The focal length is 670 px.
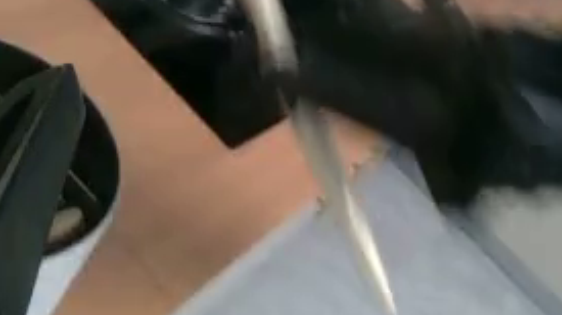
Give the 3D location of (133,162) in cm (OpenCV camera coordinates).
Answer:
(-14.1, 0.4, 63.8)

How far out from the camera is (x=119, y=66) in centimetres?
70.7

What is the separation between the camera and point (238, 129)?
75.7 centimetres

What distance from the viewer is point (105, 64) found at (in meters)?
0.696

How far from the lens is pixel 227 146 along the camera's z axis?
73.9 cm

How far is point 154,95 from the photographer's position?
720 millimetres

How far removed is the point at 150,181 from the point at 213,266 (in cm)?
10.4

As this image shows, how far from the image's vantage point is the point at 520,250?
232.0cm

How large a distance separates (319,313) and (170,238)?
1267 mm

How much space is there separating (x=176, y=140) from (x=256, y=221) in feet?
0.393

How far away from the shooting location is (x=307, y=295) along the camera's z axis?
1831 mm

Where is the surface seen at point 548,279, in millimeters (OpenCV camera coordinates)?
(923, 418, 2313)

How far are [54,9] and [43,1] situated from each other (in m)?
0.015

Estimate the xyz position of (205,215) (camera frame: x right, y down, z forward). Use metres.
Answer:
(-0.076, 0.057, 0.667)

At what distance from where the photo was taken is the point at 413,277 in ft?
7.068

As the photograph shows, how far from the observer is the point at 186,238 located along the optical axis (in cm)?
63.2
